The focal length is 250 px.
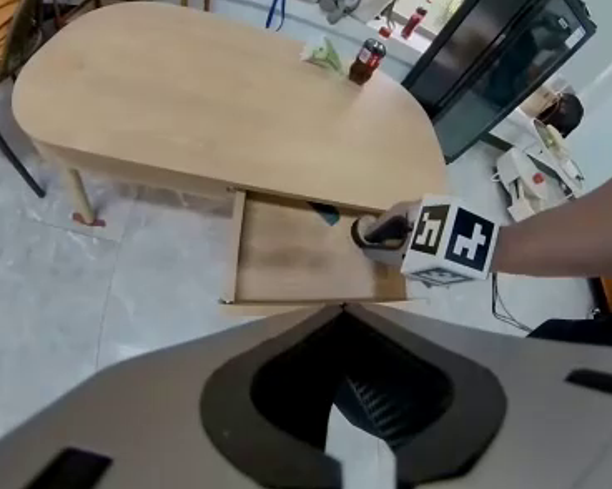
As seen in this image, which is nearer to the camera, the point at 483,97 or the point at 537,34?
the point at 537,34

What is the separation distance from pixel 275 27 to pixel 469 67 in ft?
3.085

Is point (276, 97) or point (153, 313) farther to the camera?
point (153, 313)

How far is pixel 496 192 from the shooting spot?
4.651 ft

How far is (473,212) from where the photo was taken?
0.213 m

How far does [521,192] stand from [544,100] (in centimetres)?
84.2

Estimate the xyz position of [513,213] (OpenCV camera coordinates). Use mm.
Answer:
(1308, -125, 1300)

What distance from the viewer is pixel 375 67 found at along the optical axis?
19.65 inches

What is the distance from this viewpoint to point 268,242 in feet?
1.604

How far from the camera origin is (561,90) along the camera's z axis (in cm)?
114.4

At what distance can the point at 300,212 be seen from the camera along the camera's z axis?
525mm

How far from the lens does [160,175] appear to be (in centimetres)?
36.4

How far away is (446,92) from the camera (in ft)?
2.889

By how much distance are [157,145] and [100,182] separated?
0.565 metres

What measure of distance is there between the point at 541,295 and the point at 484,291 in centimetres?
64.1

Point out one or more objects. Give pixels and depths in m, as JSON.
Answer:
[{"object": "black cabinet", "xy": [501, 47], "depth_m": 0.585}]

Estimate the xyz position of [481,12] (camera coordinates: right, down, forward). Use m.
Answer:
(0.642, -0.812, 0.524)

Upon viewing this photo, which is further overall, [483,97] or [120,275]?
[483,97]
